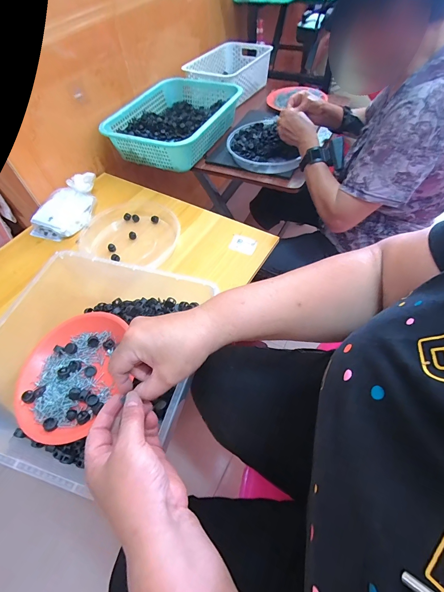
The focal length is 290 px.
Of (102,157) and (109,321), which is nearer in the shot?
(109,321)

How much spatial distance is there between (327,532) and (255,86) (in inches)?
57.74

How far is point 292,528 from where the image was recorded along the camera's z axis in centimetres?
38.6

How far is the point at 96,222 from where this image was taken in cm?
80.8

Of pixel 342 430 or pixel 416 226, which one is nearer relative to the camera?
pixel 342 430

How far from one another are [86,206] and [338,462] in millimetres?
870

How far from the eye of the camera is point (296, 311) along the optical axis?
30.6 cm

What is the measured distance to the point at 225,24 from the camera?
5.179ft

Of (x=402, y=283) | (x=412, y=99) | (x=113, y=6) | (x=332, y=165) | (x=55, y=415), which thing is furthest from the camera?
(x=113, y=6)

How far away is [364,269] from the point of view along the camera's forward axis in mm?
315

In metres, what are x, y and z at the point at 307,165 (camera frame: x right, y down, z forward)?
(0.214, -0.326, 0.723)

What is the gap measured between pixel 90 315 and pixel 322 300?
38.9 cm

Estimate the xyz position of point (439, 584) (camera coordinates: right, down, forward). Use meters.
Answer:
(0.097, 0.129, 0.130)

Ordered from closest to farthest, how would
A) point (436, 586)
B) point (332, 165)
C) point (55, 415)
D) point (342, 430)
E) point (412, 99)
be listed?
point (436, 586) < point (342, 430) < point (55, 415) < point (412, 99) < point (332, 165)

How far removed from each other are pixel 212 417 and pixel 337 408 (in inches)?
12.85

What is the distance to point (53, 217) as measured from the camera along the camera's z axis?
78.8 cm

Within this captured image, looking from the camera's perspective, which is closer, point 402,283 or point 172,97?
point 402,283

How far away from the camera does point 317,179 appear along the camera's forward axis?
0.700 meters

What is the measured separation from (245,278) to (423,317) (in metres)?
0.461

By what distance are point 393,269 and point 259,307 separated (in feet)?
0.474

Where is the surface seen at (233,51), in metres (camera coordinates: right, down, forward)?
(0.051, -1.136, 1.348)

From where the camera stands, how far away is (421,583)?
0.132 meters

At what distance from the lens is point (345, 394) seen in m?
0.218
